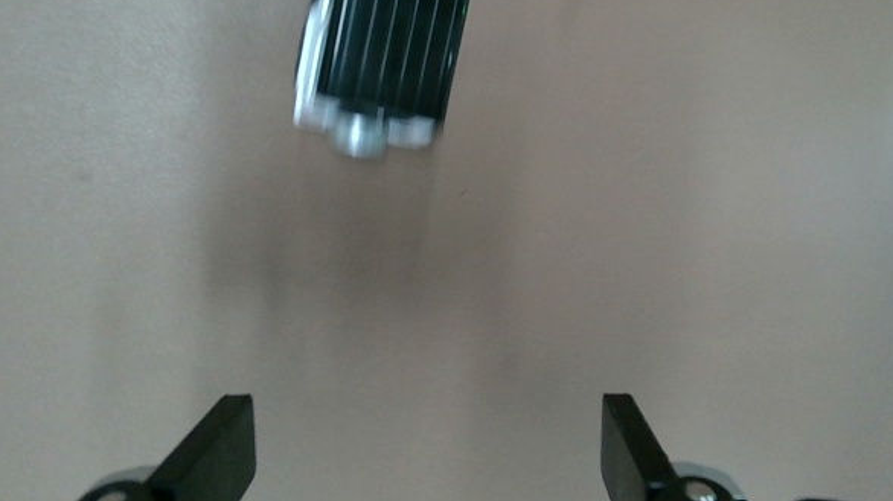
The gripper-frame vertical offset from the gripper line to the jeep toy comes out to 0.11 m up.
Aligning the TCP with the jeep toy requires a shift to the left.
